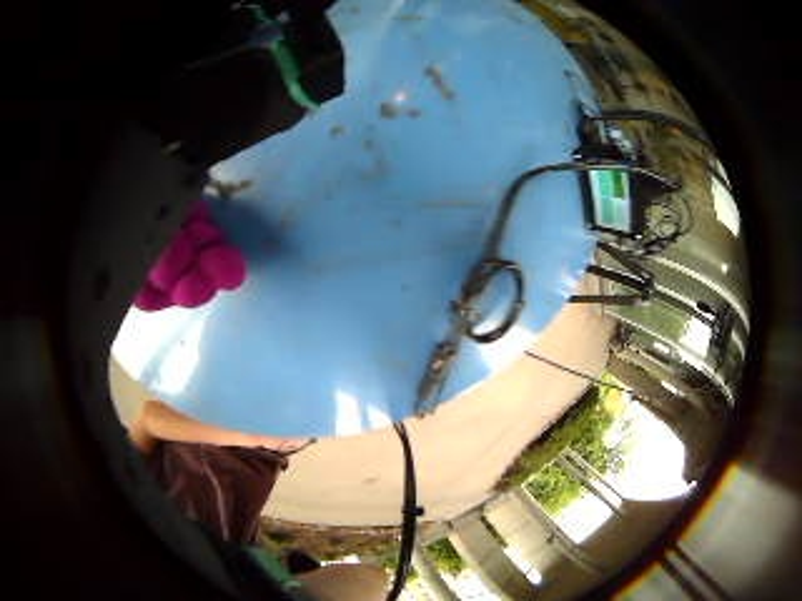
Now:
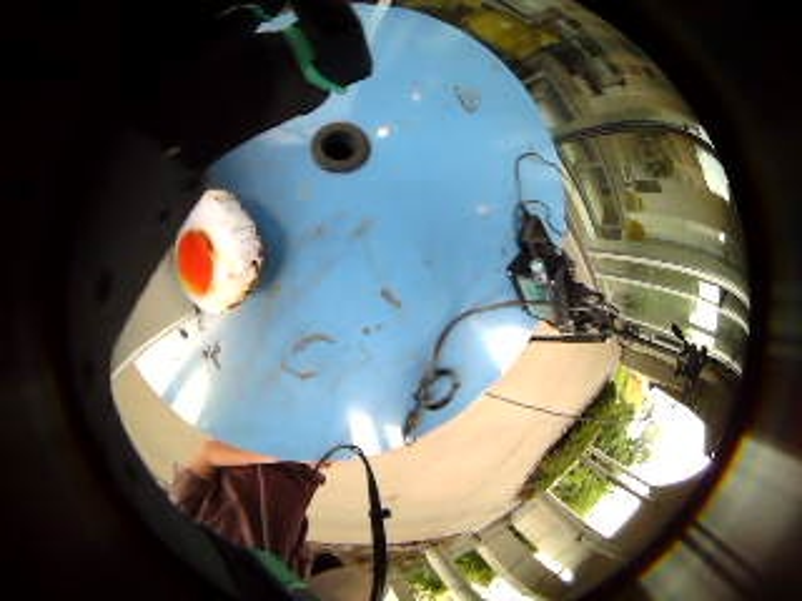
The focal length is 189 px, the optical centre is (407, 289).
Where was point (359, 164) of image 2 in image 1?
out of view
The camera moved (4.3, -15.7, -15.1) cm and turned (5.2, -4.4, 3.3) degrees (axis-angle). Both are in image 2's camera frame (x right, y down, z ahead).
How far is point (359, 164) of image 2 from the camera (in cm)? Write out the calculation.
Match in image 1: out of view, so can't triangulate
Depth by eye ≈ 18.0 cm
